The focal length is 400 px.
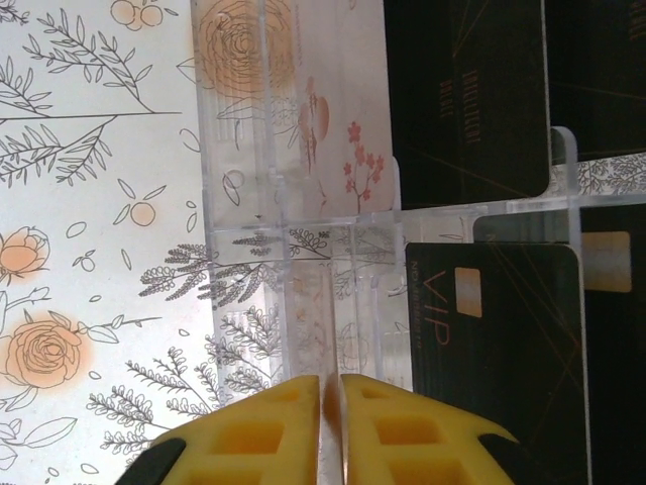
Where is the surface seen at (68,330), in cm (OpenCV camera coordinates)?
(-10.0, 3.4, 15.1)

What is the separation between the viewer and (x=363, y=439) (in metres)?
0.063

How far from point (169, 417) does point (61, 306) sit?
0.060 metres

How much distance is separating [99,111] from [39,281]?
69 millimetres

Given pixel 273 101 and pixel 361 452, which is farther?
pixel 273 101

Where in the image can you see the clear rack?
[293, 202]

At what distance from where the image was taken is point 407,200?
103 mm

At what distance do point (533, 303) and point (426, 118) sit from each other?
49 mm

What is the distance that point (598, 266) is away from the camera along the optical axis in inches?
2.88

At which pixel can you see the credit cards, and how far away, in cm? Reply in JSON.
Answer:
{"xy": [495, 333], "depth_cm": 8.6}

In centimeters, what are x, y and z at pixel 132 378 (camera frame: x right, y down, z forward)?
(-7.6, 5.3, 15.4)

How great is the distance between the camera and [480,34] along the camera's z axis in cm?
8.1

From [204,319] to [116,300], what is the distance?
0.113 ft

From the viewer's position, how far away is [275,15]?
0.505 ft

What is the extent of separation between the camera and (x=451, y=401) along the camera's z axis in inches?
4.01

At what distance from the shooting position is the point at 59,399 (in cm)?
15.1

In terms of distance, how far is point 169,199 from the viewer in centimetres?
15.3

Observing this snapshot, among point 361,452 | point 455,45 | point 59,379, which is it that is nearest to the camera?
point 361,452
